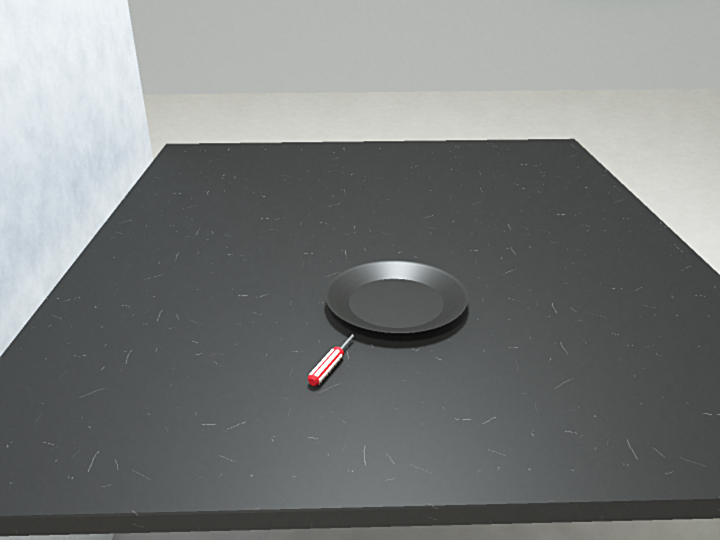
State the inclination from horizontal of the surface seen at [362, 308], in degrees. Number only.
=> 0
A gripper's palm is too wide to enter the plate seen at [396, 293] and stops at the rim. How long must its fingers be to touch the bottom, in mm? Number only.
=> 16
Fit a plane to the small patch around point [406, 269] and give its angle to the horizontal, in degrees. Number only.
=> 25
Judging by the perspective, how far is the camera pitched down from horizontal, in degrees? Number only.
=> 28
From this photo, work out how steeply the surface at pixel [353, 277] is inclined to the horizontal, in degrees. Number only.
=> 25
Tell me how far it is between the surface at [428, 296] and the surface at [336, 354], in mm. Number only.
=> 223
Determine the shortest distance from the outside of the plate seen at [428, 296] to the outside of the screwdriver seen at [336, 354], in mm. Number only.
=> 14
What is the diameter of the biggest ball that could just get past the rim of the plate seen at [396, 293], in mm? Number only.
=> 218
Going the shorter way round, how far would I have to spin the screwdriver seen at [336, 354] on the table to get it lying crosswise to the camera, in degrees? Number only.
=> 64
